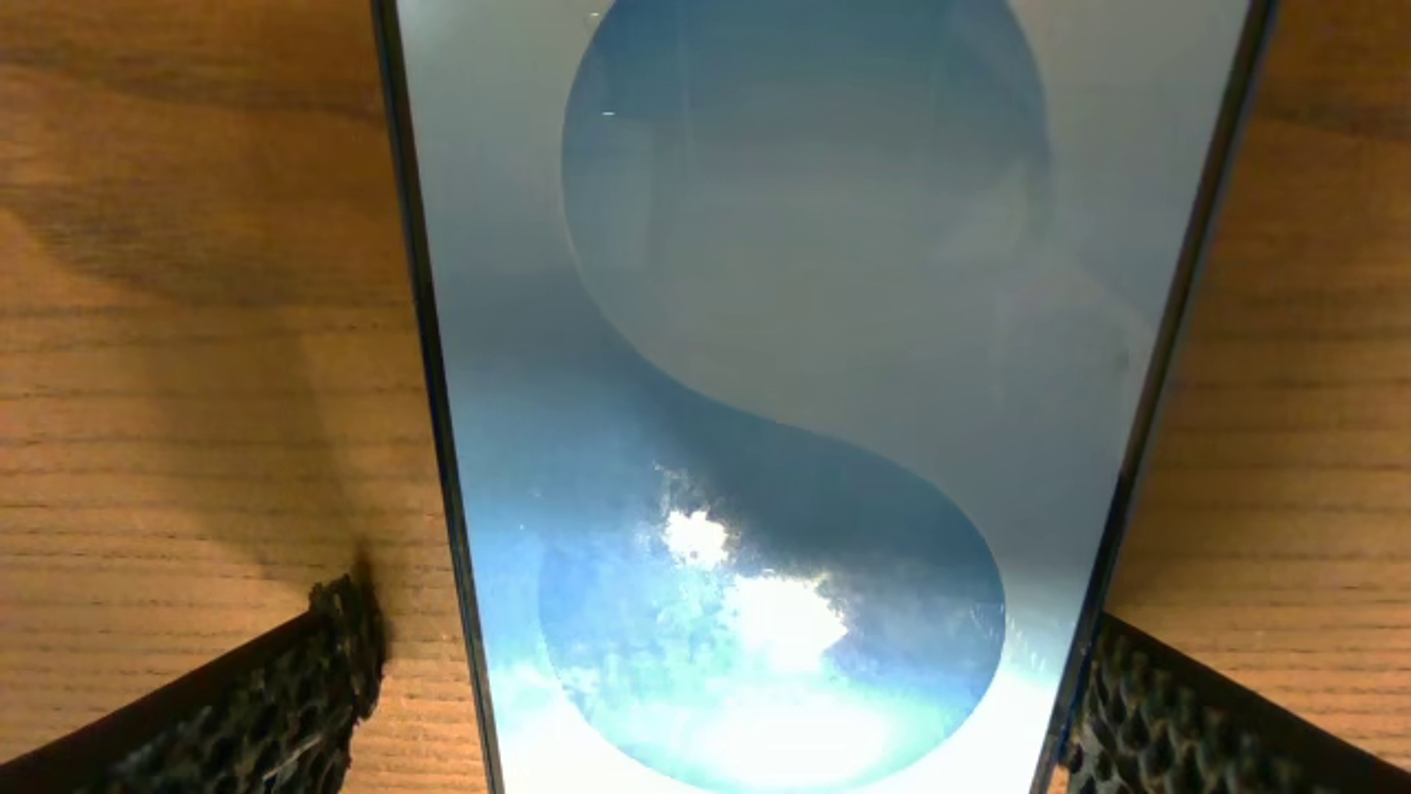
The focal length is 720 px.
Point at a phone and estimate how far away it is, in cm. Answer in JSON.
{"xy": [810, 223], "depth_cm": 6.9}
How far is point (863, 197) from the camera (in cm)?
6.8
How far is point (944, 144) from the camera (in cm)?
6.7
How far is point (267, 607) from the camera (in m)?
0.098
